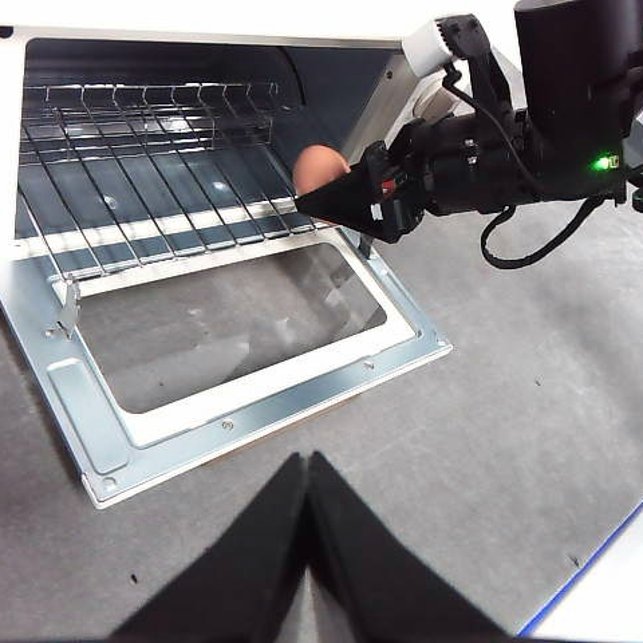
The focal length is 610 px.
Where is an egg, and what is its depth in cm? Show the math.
Position in the image: (320, 166)
Opposite edges: (292, 178), (340, 154)
Span in the image = sqrt((340 - 292)**2 + (178 - 154)**2) = 54 px
Physical span ~ 4.1 cm
Depth = focal length * physical span / span in the image = 610 * 4.1 / 54 = 46.3 cm
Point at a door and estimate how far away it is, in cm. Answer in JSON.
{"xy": [217, 335], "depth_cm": 45.3}
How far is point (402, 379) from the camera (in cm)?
50.0
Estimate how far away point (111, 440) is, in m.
0.33
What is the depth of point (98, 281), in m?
0.39
